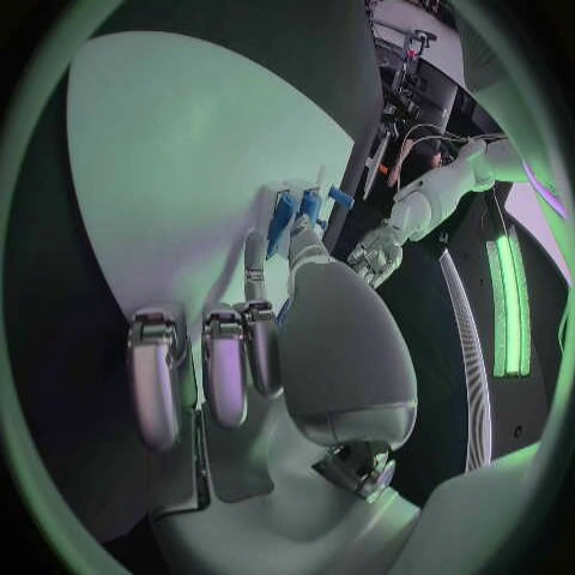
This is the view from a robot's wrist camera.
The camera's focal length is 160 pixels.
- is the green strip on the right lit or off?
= It's lit up, glowing bright green.
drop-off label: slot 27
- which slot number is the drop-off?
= The drop-off is slot 27.
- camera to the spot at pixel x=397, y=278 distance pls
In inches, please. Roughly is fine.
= 61
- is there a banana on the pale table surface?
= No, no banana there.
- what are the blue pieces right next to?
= They're next to the tip of the robot hand's big grey thumb-like digit.
